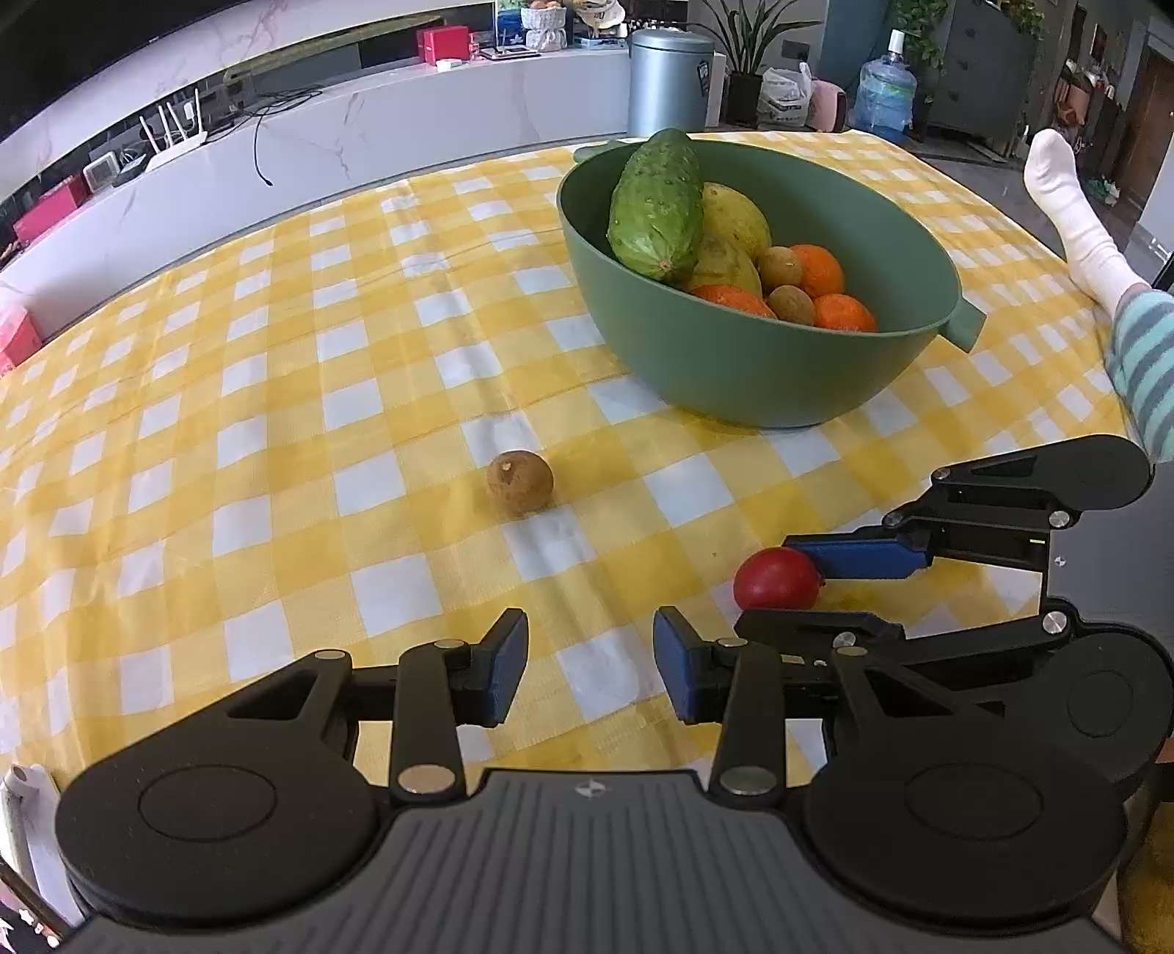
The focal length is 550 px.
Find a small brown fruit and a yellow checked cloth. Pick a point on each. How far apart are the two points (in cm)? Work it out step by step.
Small brown fruit: at (520, 482), depth ≈ 20.4 cm
Yellow checked cloth: at (257, 412), depth ≈ 24.9 cm
Difference across the image ≈ 15.4 cm
Depth difference = 24.9 − 20.4 = 4.5 cm
Distance = √(difference across the image² + depth difference²) = √(15.4² + 4.5²) = 16.0 cm
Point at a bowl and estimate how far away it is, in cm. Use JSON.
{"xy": [771, 373], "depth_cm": 18.8}
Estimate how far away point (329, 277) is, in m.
0.323
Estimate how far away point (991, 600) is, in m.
0.193
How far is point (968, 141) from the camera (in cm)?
223.7
